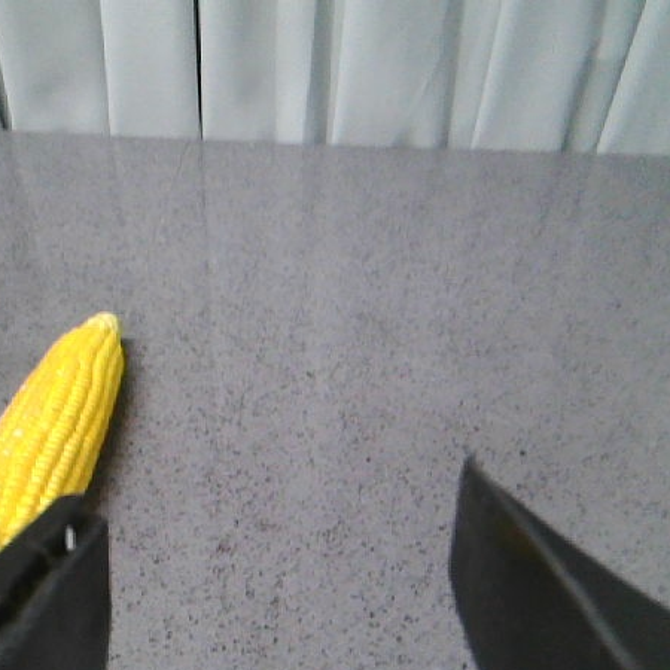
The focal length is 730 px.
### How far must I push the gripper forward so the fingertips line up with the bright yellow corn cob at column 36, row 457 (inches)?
Approximately 7 inches

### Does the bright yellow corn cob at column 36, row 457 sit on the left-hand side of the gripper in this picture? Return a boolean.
True

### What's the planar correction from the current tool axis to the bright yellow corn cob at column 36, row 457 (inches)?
4 inches to the left, 4 inches down

